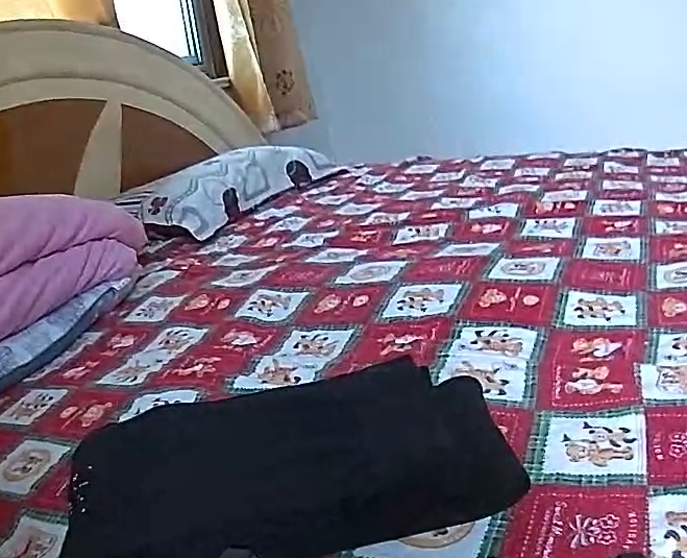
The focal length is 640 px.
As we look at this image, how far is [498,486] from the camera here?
0.362 metres

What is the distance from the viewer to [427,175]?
1447 mm

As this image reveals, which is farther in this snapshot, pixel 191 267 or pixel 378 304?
pixel 191 267

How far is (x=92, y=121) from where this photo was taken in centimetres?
138.0

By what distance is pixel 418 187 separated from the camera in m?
1.326

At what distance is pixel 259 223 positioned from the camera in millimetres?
1240

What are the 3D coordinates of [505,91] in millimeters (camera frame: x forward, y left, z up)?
(2352, -597, 741)

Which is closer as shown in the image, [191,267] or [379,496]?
[379,496]

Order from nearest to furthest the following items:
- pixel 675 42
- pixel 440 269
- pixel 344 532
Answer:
pixel 344 532 < pixel 440 269 < pixel 675 42

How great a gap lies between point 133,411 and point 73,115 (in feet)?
3.230

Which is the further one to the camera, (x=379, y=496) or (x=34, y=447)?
(x=34, y=447)

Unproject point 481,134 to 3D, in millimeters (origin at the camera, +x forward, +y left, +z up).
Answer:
(2450, -525, 583)

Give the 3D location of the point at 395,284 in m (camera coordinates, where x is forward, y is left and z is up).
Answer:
(0.770, -0.062, -0.006)

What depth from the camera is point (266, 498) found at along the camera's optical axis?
371mm

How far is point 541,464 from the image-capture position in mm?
405

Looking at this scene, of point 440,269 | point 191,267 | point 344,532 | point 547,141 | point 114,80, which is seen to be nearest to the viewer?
point 344,532

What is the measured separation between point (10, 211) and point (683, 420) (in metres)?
0.831

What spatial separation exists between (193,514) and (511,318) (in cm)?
38.9

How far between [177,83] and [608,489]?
1579 millimetres

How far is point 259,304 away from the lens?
2.617 ft

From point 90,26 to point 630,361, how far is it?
1365 mm

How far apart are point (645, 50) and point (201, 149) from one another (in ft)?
5.253

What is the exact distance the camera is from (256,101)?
1.964m
